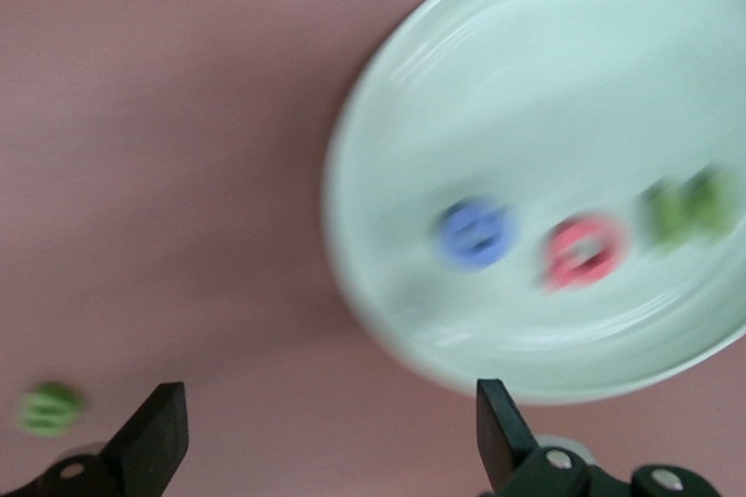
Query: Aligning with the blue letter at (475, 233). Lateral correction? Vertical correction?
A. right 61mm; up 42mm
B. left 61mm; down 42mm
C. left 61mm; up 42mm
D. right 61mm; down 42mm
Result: A
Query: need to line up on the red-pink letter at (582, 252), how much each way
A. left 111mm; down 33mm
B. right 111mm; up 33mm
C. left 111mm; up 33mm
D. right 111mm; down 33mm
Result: B
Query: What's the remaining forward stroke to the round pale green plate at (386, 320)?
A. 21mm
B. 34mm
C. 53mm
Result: C
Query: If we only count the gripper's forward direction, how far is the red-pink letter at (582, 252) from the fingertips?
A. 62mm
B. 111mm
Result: A
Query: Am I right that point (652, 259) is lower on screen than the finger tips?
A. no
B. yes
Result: A
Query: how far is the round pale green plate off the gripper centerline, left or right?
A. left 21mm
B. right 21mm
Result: B
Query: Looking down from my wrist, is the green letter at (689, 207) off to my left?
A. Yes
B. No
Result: B
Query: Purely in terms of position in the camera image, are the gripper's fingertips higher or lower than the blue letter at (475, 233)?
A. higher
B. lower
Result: B
